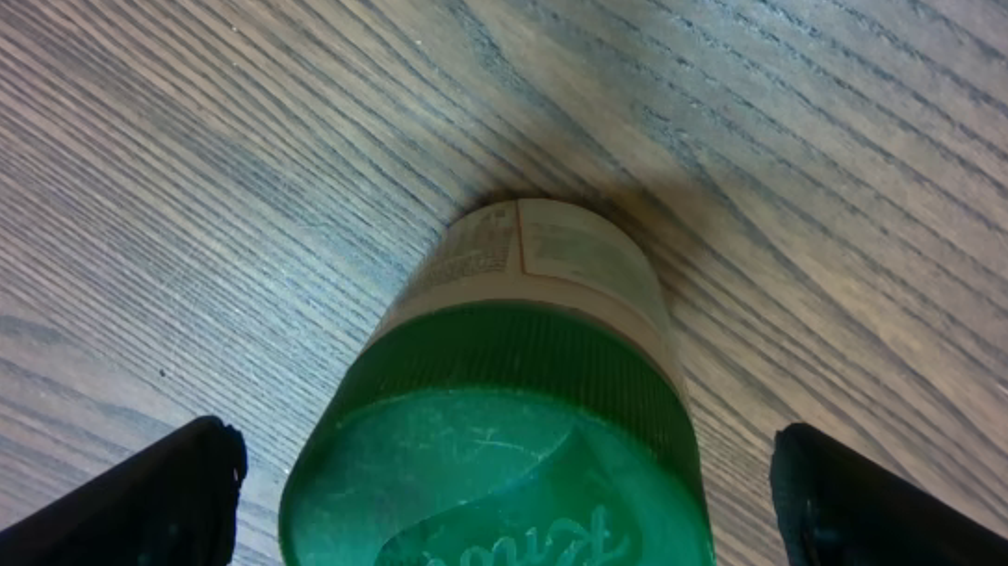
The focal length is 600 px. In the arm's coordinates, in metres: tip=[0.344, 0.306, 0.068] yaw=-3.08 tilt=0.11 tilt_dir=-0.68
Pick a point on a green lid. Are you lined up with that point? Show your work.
Green lid: pixel (500, 453)
Where the gripper would land: (516, 452)
Offset right in the picture ≈ 0.000 m
Offset up in the picture ≈ 0.013 m
Picture right, in the arm's axes = (cos(yaw), sin(yaw)) = (cos(-3.08), sin(-3.08)) = (-0.998, -0.062)
Picture up, in the arm's axes = (-sin(yaw), cos(yaw)) = (0.062, -0.998)
Move = offset right * picture right + offset up * picture up = 0.000 * (-0.998, -0.062) + 0.013 * (0.062, -0.998) = (0.001, -0.013) m
New position = tip + move = (0.344, 0.306) + (0.001, -0.013) = (0.345, 0.293) m
Length of the move = sqrt(0.001^2 + (-0.013)^2) = 0.013 m
Lined up (within 0.02 m)? 0.013 < 0.02, so yes
